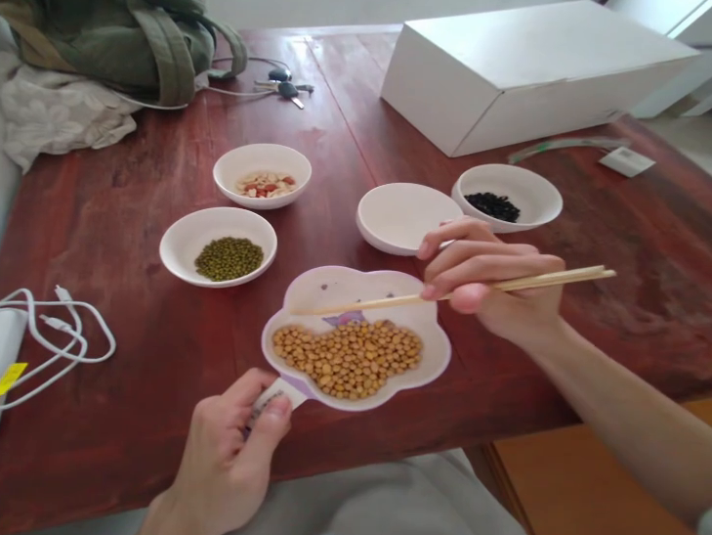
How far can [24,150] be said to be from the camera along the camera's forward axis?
33.8 cm

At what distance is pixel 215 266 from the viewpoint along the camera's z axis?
0.322 metres

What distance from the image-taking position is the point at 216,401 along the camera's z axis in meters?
0.212

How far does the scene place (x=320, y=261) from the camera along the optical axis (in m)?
0.368

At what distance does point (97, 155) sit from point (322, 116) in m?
0.359

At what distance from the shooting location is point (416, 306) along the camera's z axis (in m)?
0.274

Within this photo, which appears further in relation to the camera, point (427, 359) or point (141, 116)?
point (141, 116)

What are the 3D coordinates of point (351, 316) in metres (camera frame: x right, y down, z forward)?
(-0.005, 0.058, 0.284)

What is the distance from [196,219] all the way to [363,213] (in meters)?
0.183

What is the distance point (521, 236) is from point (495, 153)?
199mm

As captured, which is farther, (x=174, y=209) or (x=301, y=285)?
(x=174, y=209)

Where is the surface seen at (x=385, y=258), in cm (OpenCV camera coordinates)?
(3.4, -1.5, 38.5)

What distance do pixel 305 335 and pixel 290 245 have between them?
0.523 ft

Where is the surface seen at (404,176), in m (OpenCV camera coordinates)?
(0.069, -0.176, 0.463)

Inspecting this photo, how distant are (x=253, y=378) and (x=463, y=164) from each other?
475 millimetres

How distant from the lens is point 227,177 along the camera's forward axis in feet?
1.184

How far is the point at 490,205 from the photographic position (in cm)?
43.9

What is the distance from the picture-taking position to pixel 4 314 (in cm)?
24.9

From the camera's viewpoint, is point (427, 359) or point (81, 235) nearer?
point (427, 359)

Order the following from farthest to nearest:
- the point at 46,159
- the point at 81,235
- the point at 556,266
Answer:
the point at 46,159 > the point at 81,235 > the point at 556,266

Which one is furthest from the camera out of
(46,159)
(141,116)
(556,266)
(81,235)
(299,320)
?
(141,116)

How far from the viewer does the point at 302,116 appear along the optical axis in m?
0.490

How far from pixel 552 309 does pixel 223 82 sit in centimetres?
65.5
